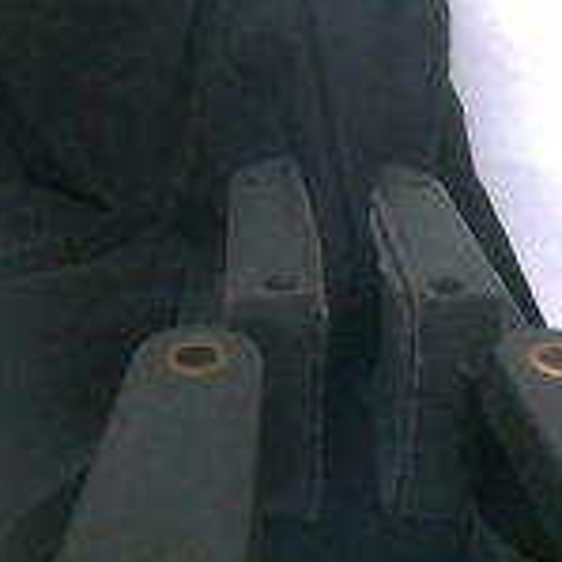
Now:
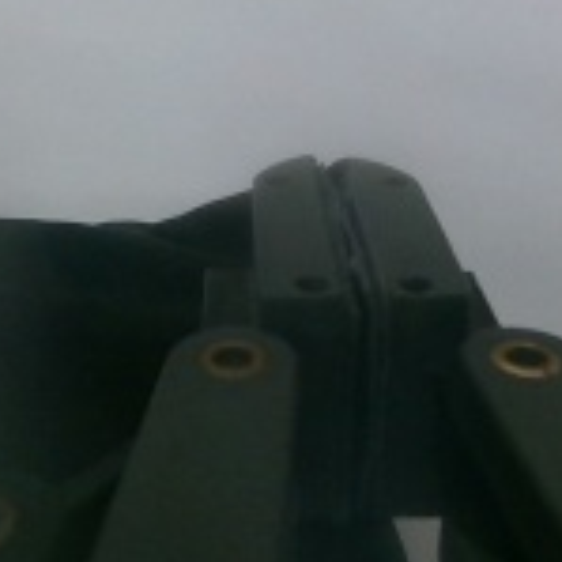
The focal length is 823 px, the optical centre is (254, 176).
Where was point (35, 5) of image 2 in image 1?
out of view
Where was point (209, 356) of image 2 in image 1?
on the gripper
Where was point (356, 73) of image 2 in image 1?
out of view
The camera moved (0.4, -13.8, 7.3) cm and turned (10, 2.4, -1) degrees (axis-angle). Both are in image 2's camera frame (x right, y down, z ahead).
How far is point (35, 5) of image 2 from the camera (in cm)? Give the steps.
In image 1: out of view, so can't triangulate
Depth by eye ≈ 25.5 cm
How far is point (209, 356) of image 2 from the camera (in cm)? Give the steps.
In image 1: it moves with the camera, so can't triangulate
Depth by eye ≈ 7.3 cm
